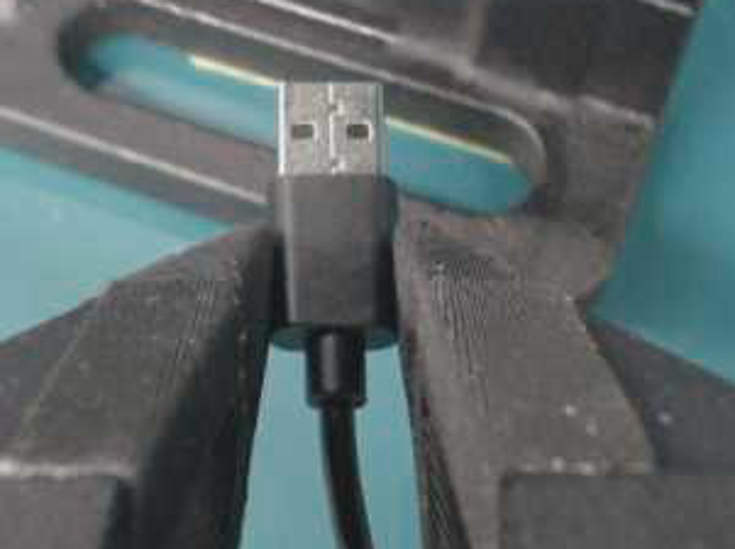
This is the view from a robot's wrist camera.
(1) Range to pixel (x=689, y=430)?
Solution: 9.8 cm
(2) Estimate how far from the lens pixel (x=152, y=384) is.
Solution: 10.6 cm
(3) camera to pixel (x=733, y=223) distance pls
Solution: 23.8 cm
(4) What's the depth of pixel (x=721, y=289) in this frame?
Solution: 23.2 cm
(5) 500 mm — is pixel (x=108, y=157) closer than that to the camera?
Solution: yes
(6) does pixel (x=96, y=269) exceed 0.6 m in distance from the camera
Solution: no
